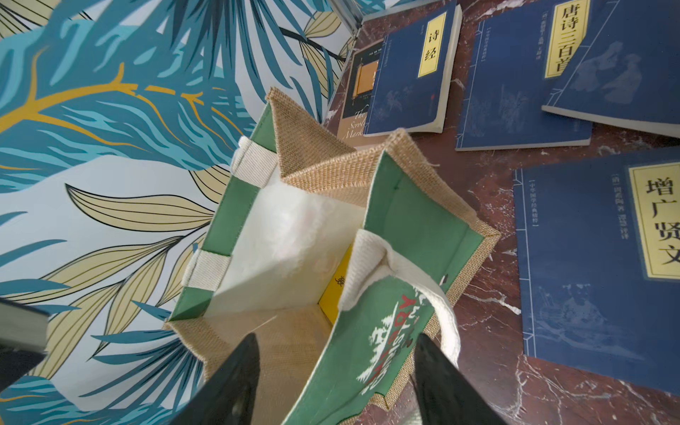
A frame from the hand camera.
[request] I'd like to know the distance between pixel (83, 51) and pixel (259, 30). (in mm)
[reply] Approximately 267 mm.
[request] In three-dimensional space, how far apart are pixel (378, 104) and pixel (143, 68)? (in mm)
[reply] Approximately 371 mm.
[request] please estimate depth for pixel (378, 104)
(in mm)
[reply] Approximately 412 mm.
